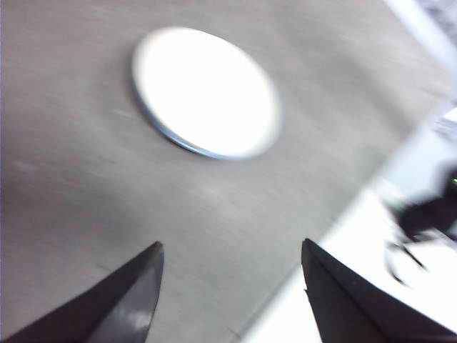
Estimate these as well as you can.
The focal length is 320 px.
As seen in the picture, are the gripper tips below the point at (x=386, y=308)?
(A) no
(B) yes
A
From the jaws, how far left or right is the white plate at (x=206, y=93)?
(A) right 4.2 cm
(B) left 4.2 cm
B
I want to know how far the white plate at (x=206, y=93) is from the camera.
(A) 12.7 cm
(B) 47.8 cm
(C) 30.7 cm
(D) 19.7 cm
B
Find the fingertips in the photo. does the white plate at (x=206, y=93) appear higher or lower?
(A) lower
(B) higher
B
